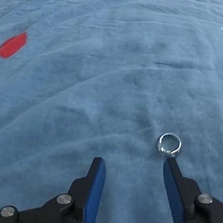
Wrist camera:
Is the point at x=140, y=202 more than 4 in from where the picture was taken? Reply YES or NO.
YES

Estimate how far from the lens the blue bedspread @ x=106, y=57 is. Tell me briefly.
I'd say 7.9 in.

Report the point-to-point distance between the blue bedspread @ x=106, y=57 and the point at x=220, y=29. Tell me briefly.
About 9.1 in.

